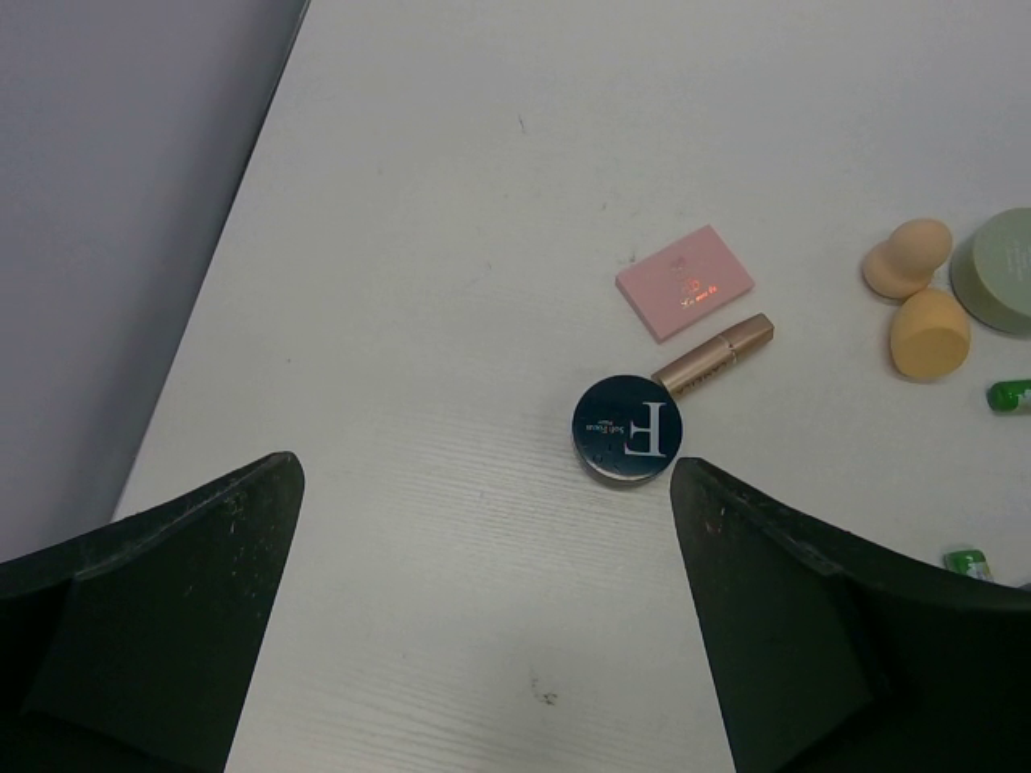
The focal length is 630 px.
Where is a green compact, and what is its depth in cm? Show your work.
Position in the image: (989, 269)
Edge pixels: (990, 219), (990, 326)
Size in pixels = 326 − 219 = 107 px
Actual size ≈ 6.5 cm
Depth = focal length × actual size ÷ size in pixels = 630 × 6.5 ÷ 107 = 38.3 cm
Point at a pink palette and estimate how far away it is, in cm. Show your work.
Position in the image: (696, 274)
Edge pixels: (635, 310), (732, 253)
Size in pixels = √((732 − 635)² + (310 − 253)²) = 113 px
Actual size ≈ 7.5 cm
Depth = focal length × actual size ÷ size in pixels = 630 × 7.5 ÷ 113 = 41.8 cm
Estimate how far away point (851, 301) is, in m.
0.400
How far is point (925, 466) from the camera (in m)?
0.368
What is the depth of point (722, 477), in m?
0.126
